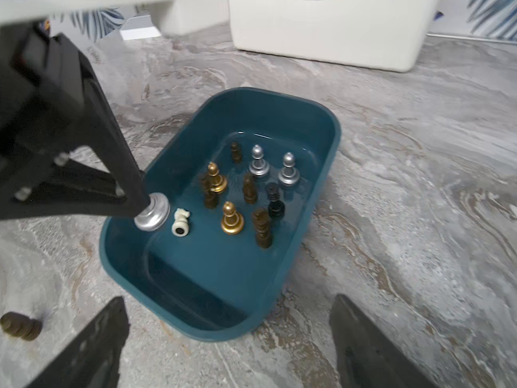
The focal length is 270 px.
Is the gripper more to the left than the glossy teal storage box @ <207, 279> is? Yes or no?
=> No
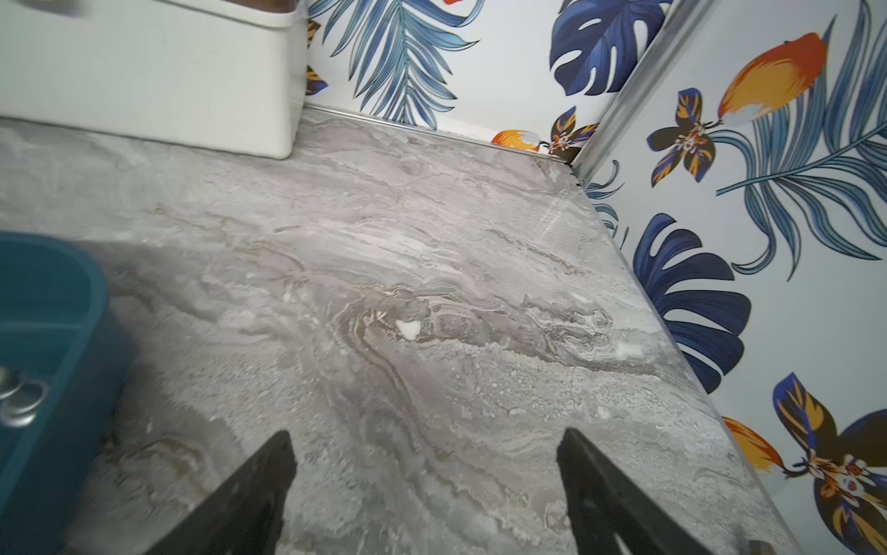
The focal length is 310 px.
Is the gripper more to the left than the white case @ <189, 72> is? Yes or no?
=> No
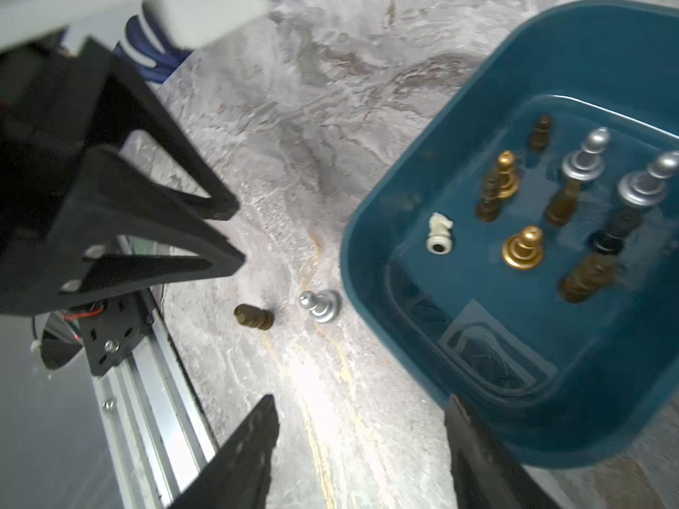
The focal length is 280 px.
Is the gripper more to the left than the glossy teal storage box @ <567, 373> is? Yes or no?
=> Yes
